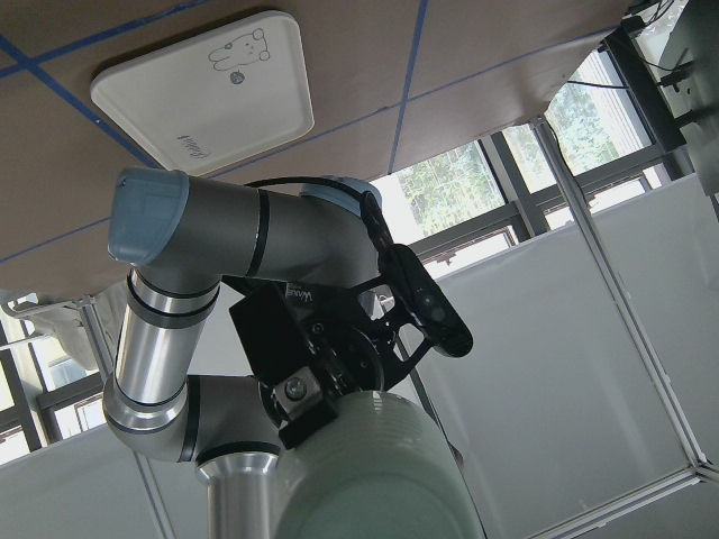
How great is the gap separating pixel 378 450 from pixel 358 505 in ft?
0.080

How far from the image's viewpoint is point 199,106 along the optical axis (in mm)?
636

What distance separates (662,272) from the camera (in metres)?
2.417

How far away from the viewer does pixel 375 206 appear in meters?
0.411

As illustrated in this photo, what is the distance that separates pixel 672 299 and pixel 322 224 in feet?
8.157

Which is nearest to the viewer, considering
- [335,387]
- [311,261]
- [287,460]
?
[287,460]

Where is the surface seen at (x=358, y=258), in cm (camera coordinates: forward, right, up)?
(42.8, 0.0, 1.1)

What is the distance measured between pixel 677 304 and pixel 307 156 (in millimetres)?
2179

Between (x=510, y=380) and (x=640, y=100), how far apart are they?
1589 mm

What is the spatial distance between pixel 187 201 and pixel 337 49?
359 millimetres

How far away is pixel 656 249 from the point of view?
2422 mm

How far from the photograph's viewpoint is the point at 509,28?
29.76 inches

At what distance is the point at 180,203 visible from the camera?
1.206 ft

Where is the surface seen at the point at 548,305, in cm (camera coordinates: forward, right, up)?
(239.5, 86.9, -15.8)

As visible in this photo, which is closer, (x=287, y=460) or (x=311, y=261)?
(x=287, y=460)

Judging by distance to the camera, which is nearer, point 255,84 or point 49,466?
point 255,84

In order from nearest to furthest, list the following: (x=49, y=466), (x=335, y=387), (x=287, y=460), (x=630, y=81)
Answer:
(x=287, y=460), (x=335, y=387), (x=630, y=81), (x=49, y=466)

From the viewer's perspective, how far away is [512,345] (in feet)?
7.845

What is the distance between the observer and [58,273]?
3.371 ft

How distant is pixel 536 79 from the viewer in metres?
1.009

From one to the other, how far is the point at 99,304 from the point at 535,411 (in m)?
1.884

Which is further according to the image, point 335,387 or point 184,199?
point 184,199

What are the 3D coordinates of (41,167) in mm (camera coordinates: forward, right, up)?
(635, -389, 127)
